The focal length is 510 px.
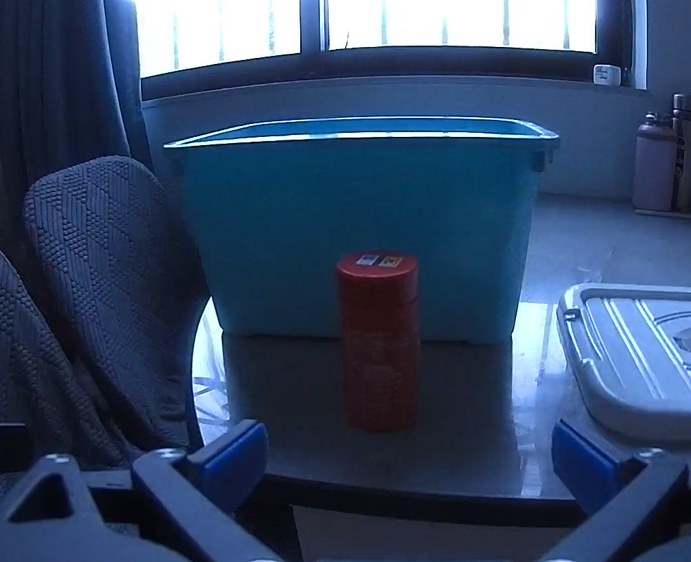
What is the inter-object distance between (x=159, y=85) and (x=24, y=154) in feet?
1.347

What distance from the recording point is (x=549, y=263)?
600 mm

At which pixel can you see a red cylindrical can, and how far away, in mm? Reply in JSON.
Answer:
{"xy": [378, 340], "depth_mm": 296}

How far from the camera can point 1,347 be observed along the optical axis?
62.5 centimetres

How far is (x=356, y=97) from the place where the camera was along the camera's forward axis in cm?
103.8

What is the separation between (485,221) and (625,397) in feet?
0.534

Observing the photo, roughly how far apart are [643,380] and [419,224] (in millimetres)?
205

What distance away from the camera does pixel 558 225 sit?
0.759m

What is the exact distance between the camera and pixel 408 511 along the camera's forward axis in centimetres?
27.0

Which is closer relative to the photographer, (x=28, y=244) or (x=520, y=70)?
(x=28, y=244)

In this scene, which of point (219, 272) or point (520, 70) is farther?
point (520, 70)

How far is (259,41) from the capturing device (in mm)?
1183

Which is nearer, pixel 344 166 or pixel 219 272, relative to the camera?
pixel 344 166

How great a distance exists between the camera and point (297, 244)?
1.315ft

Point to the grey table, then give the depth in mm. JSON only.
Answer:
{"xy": [486, 448], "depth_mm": 297}

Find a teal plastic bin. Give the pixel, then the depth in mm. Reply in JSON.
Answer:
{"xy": [360, 230], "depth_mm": 384}

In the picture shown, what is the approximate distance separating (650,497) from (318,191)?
0.335 metres

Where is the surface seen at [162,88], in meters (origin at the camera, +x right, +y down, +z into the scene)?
(-0.507, -0.517, 1.245)

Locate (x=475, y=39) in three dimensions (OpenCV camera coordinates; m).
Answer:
(0.293, -0.583, 1.089)

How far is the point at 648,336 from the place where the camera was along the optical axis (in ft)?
1.240
